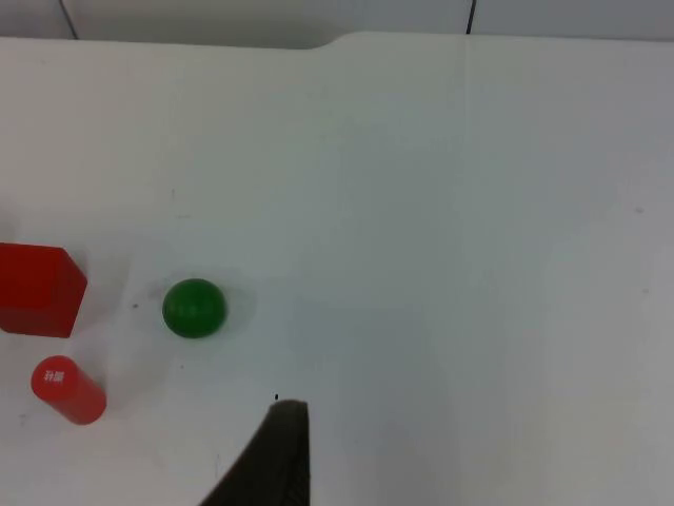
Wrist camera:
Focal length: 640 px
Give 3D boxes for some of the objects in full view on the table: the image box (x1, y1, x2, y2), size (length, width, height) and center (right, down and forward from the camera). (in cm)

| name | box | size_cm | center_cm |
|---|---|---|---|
| red cylinder | [31, 355, 106, 425] | [2.9, 2.7, 6.0] | [-17.1, 9.3, 41.9] |
| green ball | [162, 278, 227, 338] | [4.1, 3.5, 3.9] | [-10.0, 4.4, 46.1] |

